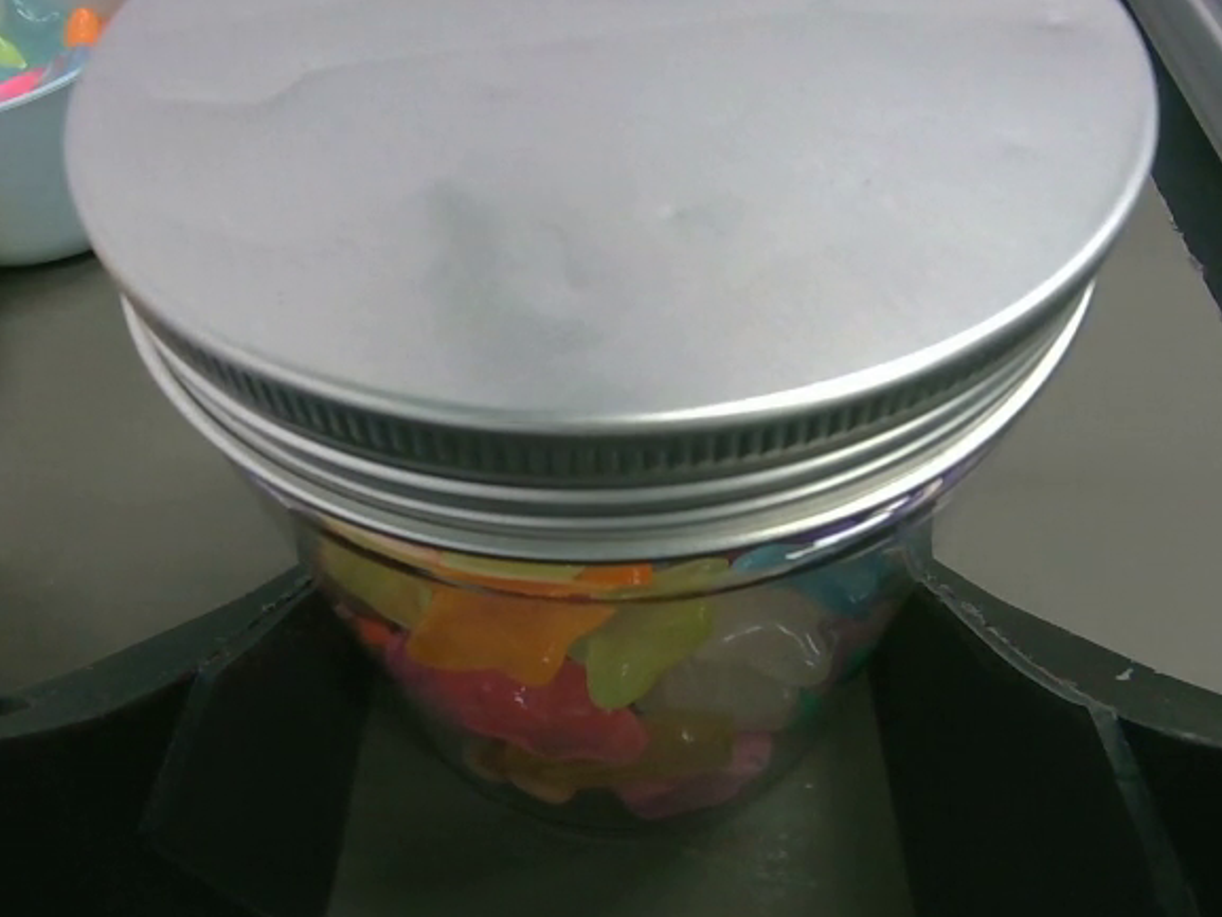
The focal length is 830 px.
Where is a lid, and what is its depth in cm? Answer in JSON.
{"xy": [513, 214], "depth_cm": 5.7}
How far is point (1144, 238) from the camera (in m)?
0.21
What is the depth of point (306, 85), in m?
0.07
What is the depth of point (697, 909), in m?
0.12
